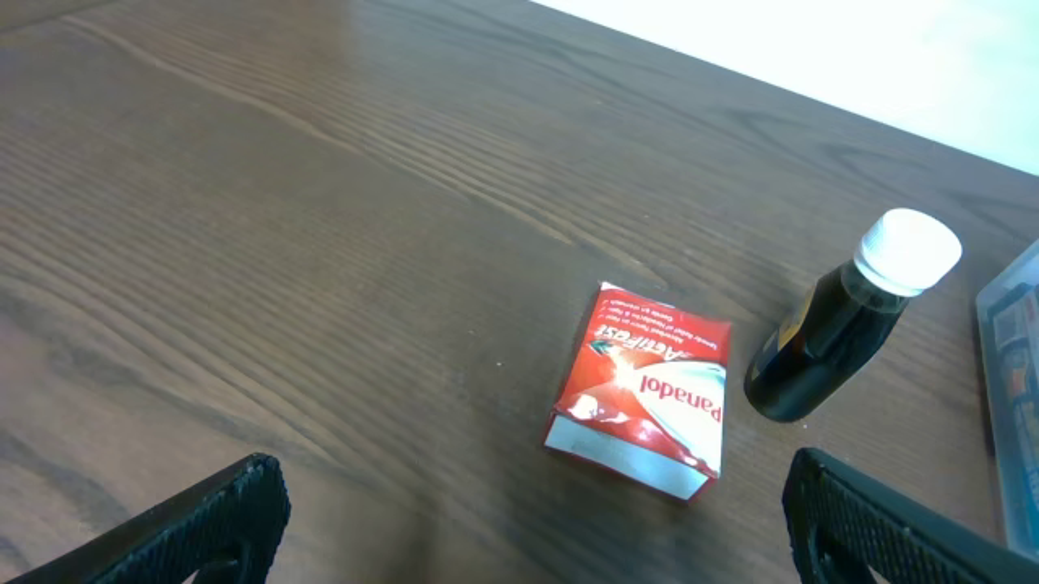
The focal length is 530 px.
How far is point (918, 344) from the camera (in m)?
0.32
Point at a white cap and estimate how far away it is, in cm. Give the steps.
Location: (906, 253)
Edges: (875, 283), (937, 221)
Size in the image = √((937 - 875)² + (283 - 221)²) = 88 px
Actual size ≈ 3.4 cm
Distance = focal length × actual size / size in the image = 530 × 3.4 / 88 = 20.5 cm
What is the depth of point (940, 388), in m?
0.30
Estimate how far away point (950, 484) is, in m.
0.26
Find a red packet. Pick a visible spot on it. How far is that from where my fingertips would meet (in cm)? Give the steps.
Where the fingertips would meet: at (518, 479), depth ≈ 9.5 cm
Red packet: at (640, 406), depth ≈ 22.1 cm
Ahead = object depth - fingertip depth = 22.1 - 9.5 = 12.6 cm
Right of the fingertips ≈ 5.0 cm
Down from the fingertips ≈ 1.4 cm
Total distance = √(ahead² + right² + down²) = √(12.6² + 5.0² + 1.4²) = 13.6 cm
